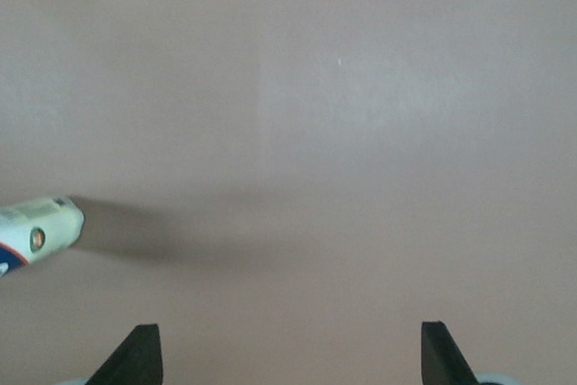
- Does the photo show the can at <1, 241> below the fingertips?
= no
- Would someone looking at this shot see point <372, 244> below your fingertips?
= no
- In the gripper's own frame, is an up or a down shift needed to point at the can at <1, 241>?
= down
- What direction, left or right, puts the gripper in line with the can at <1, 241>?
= left
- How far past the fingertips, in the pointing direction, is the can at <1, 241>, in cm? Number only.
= 28.5
